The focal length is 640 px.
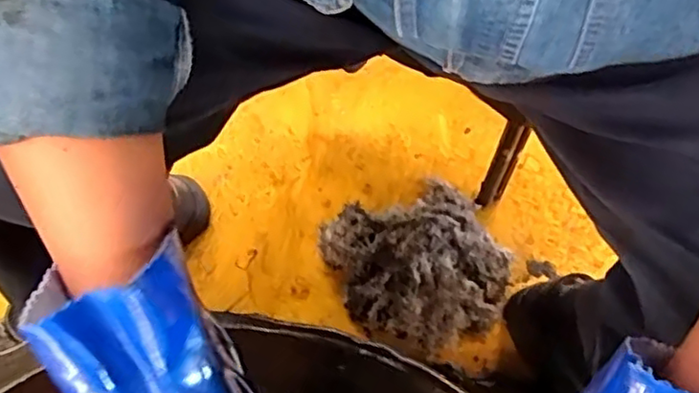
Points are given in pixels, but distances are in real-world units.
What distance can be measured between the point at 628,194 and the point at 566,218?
16.61 inches

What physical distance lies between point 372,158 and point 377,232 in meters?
0.120

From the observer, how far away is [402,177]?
80.5cm

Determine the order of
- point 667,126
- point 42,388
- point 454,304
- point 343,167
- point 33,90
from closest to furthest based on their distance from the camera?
point 33,90
point 667,126
point 42,388
point 454,304
point 343,167

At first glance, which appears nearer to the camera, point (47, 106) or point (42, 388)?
point (47, 106)

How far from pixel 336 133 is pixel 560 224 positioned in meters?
0.305

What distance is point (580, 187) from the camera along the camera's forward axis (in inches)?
17.40

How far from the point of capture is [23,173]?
290 millimetres

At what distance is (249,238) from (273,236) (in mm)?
29

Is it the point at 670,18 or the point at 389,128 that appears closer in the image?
the point at 670,18

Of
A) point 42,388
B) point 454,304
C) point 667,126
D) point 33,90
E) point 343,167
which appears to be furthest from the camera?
point 343,167

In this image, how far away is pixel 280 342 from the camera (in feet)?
1.467

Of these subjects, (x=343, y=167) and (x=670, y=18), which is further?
(x=343, y=167)

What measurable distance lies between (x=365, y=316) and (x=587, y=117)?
1.292ft

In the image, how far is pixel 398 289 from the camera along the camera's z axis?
0.693 meters

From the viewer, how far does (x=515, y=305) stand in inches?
28.93

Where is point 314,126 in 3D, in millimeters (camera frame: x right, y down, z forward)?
(-45, -90, 813)

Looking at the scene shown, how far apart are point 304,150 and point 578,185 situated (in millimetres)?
429

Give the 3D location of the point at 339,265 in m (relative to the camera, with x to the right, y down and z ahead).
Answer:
(-0.011, 0.078, 0.725)

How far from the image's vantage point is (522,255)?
0.782 m

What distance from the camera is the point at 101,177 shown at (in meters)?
0.284

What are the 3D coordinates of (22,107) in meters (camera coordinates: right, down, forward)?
(-0.138, -0.037, 0.270)

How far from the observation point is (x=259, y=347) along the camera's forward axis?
44.2 centimetres
